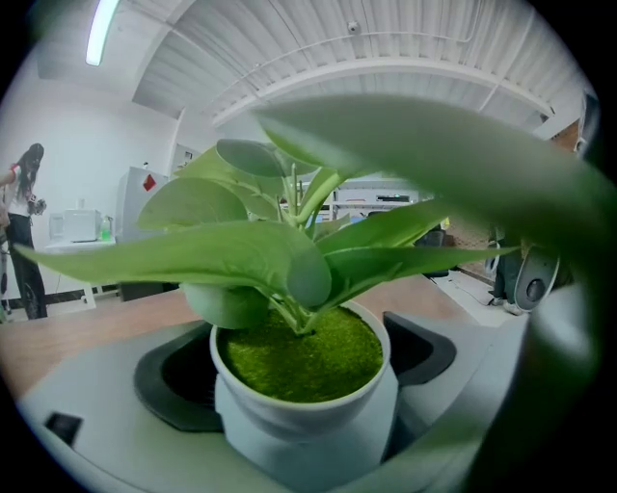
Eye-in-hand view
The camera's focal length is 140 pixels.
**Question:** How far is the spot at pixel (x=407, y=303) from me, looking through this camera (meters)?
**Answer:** 0.25 m.

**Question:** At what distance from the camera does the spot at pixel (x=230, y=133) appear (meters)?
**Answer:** 2.42 m.

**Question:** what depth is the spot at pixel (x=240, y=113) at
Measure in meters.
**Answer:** 1.73 m.

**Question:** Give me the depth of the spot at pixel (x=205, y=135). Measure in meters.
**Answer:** 1.87 m.

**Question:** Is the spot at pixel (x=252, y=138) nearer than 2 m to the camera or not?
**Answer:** No.

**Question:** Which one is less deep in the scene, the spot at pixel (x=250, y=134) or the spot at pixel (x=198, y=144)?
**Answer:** The spot at pixel (x=198, y=144).

